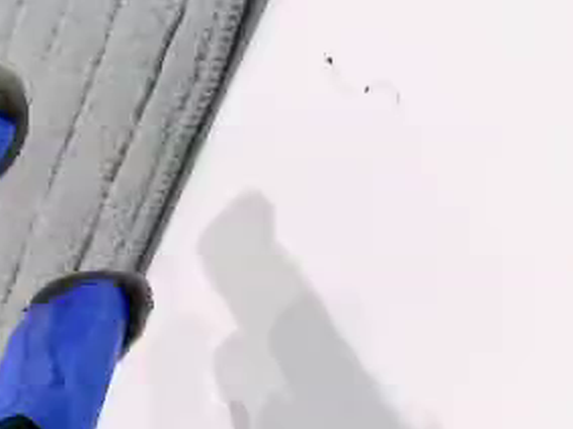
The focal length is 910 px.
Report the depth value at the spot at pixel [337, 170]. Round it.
14 cm
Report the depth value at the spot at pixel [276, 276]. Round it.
15 cm
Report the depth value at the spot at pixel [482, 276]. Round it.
12 cm
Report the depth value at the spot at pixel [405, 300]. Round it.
13 cm
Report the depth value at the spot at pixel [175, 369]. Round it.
17 cm
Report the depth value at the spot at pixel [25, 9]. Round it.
24 cm
